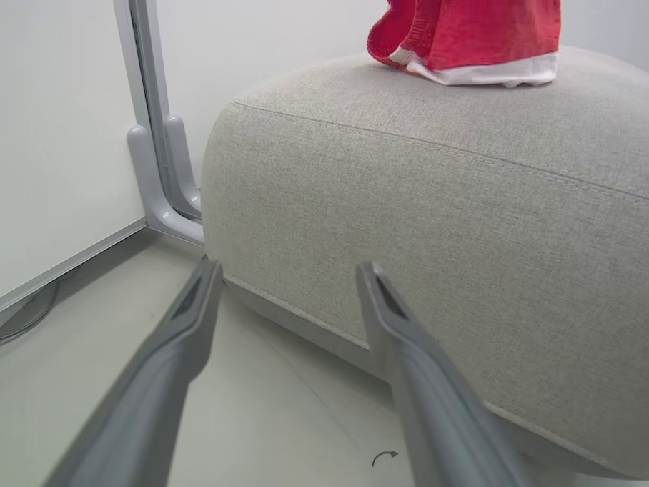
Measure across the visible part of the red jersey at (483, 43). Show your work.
Actual size ≈ 17.0 cm
Endpoints: (367, 43), (559, 43)
Size in the image = 559 − 367 = 192 px
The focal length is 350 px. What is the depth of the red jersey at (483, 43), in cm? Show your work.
Distance = focal length × actual size ÷ size in the image = 350 × 17.0 ÷ 192 = 31.0 cm
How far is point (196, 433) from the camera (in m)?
0.41
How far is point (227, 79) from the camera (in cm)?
71.3
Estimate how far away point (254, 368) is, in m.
0.49
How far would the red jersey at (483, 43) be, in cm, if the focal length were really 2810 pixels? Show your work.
Distance = focal length × actual size ÷ size in the image = 2810 × 17.0 ÷ 192 = 248.8 cm
